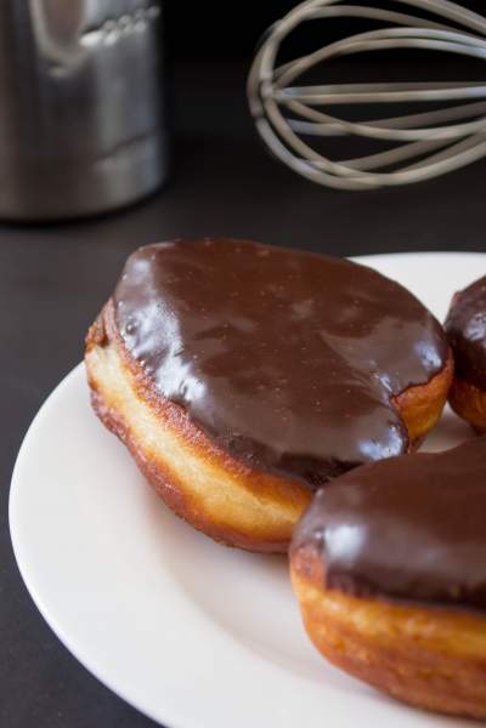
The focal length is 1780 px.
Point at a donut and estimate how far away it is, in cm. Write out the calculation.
Pixel: (260, 377)
Edges: (89, 377), (450, 377)
Size in pixels = 450 - 89 = 361 px
Real size ≈ 8.8 cm
Distance = focal length · real size / size in pixels = 1780 · 8.8 / 361 = 43.4 cm
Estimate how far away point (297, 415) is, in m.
0.412
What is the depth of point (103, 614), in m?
0.399
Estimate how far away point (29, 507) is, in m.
0.432
